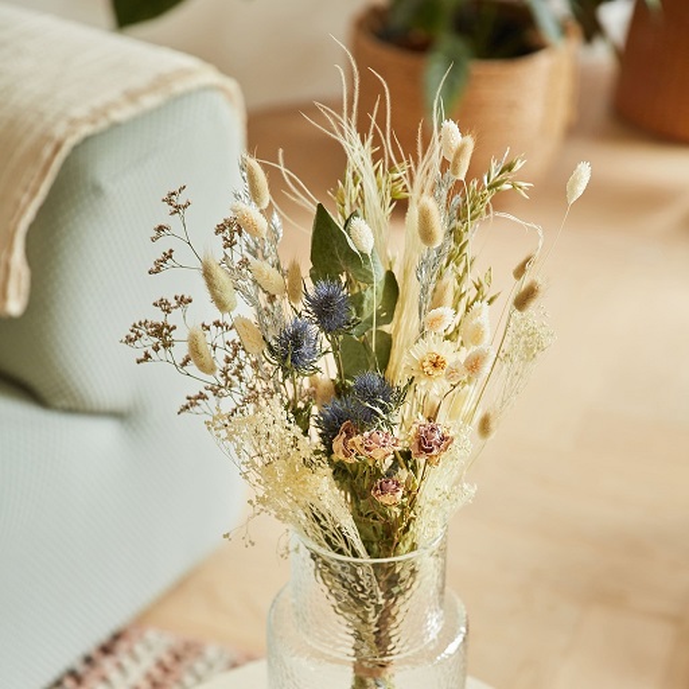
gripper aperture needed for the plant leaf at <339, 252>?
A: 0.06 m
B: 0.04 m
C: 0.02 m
B
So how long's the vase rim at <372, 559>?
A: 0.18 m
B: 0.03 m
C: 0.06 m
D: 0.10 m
D
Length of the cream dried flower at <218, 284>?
0.04 m
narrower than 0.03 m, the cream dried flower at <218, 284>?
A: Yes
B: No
A
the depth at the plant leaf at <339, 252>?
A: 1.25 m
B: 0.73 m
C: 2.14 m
A
